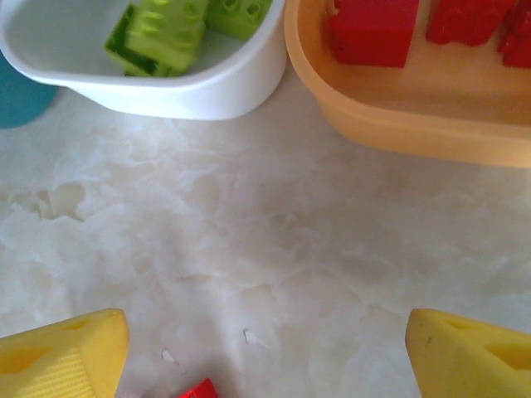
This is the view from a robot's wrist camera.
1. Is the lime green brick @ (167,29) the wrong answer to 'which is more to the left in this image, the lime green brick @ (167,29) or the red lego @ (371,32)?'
No.
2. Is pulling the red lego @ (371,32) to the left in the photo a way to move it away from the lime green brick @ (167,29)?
No.
